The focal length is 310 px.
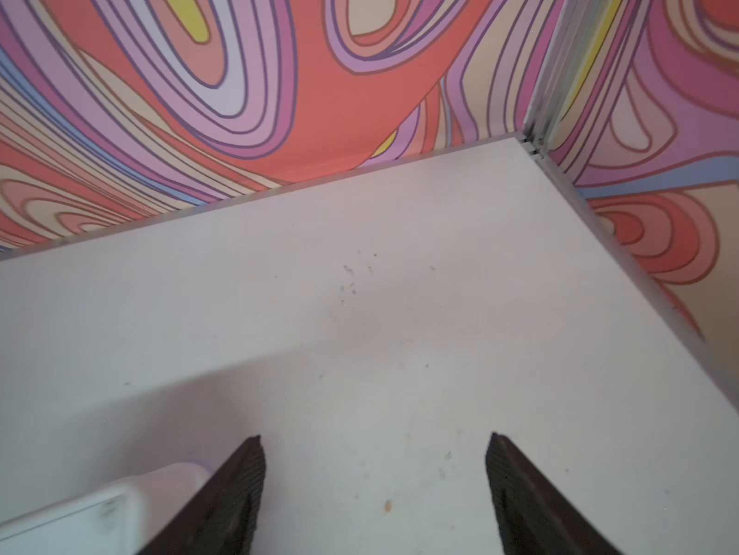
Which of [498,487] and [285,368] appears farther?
[285,368]

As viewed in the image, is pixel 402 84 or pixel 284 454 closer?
pixel 284 454

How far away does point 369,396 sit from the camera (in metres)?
0.303

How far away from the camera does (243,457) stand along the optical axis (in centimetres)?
8.3

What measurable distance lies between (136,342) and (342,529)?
0.291 metres

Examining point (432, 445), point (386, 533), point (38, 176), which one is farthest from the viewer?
point (38, 176)

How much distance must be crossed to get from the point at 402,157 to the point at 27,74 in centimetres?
45.3

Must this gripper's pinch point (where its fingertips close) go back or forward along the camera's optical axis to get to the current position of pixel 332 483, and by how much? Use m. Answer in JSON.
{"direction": "forward", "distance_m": 0.174}

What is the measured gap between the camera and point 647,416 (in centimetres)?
27.5

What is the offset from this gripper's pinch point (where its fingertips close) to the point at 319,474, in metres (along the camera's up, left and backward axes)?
(-0.111, 0.043, -0.178)

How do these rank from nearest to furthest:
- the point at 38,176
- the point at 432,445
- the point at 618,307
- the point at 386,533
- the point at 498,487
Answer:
the point at 498,487, the point at 386,533, the point at 432,445, the point at 618,307, the point at 38,176

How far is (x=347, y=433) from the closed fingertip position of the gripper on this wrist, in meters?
0.211

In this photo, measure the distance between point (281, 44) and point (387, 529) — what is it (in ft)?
1.546

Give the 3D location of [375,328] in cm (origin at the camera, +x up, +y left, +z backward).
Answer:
(-5.2, -0.6, -33.9)

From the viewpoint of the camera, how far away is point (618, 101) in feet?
1.262

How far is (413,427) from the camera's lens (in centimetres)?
28.5

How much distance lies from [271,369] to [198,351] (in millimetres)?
88

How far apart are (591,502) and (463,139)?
465 millimetres

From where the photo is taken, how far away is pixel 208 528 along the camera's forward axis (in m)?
0.064

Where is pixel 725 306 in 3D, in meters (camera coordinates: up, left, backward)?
(-0.028, -0.368, -0.319)

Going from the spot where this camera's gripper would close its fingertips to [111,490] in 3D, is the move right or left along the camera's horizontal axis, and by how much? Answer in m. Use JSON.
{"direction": "left", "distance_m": 0.136}

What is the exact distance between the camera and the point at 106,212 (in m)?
0.463

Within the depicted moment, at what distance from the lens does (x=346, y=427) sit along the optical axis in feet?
0.953

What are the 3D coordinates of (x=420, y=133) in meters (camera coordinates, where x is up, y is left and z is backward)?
(0.211, -0.079, -0.487)

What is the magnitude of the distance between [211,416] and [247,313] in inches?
4.15

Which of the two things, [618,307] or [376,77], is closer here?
[618,307]

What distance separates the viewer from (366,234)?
0.409 meters
